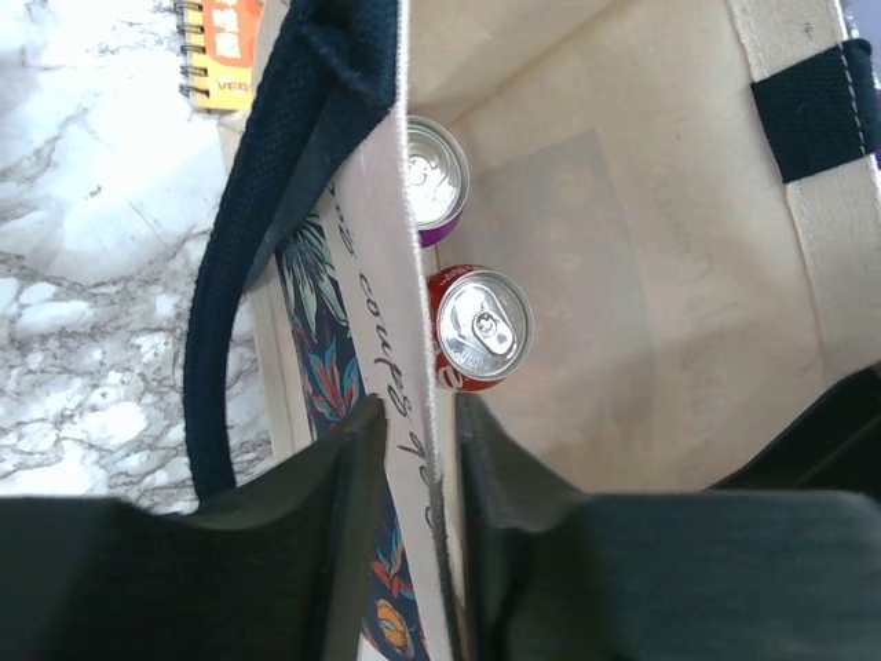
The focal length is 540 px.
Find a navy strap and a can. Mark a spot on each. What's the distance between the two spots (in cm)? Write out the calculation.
Navy strap: at (818, 106), depth ≈ 17.4 cm
Can: at (482, 313), depth ≈ 26.4 cm
Gap across the image ≈ 12.2 cm
Depth gap = 26.4 − 17.4 = 9.0 cm
Distance = √(gap across the image² + depth gap²) = √(12.2² + 9.0²) = 15.2 cm
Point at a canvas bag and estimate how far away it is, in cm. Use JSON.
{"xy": [698, 306], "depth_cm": 23.5}
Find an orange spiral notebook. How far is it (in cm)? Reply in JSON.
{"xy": [218, 28], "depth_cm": 31.7}
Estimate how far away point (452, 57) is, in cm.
23.5
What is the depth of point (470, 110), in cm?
30.5
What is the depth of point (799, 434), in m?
0.17
